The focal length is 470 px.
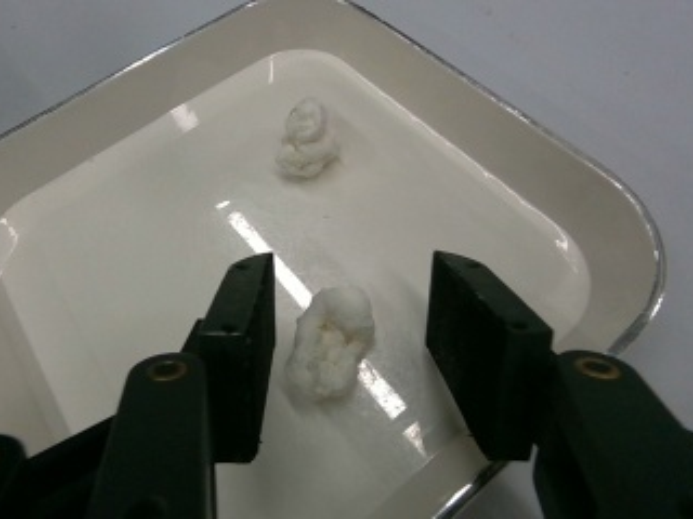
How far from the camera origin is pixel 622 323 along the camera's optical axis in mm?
101

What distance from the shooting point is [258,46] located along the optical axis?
165mm

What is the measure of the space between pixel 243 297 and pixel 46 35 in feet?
0.600

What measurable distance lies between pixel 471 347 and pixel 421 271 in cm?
4.7

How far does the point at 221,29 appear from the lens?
0.155m

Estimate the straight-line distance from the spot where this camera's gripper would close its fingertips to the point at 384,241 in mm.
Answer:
22

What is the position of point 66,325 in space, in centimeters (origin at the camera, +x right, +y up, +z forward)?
(-7.5, -1.8, 12.0)

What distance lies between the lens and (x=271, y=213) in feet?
0.444

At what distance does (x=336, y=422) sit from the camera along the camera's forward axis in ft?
0.349

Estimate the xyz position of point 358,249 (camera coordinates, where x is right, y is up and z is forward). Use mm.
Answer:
(3, 3, 128)

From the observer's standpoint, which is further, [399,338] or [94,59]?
[94,59]

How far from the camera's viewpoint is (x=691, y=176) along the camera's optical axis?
0.140 m

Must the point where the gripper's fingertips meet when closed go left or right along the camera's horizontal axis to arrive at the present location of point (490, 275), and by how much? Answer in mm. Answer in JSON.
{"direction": "right", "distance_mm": 24}

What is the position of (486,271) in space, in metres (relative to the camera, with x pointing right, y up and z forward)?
(0.024, -0.002, 0.085)

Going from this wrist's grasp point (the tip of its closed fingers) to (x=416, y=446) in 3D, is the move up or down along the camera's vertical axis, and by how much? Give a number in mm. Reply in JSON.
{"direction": "down", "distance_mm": 34}

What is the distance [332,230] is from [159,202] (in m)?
0.054

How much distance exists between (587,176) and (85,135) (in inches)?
5.75

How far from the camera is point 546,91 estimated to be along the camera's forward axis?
0.519 feet

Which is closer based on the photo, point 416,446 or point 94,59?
point 416,446

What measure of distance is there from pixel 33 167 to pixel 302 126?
0.282 ft

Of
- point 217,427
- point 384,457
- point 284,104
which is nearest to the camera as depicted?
point 217,427

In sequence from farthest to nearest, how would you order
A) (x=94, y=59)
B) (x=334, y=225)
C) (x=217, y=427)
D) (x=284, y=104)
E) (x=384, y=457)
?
(x=94, y=59) → (x=284, y=104) → (x=334, y=225) → (x=384, y=457) → (x=217, y=427)

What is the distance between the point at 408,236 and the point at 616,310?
51 millimetres

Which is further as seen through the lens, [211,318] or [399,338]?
[399,338]

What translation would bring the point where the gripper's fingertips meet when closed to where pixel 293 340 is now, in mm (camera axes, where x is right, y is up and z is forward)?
(-14, -14, 3)

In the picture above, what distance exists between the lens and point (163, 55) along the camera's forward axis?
0.147 meters

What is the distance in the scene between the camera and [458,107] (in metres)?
0.138
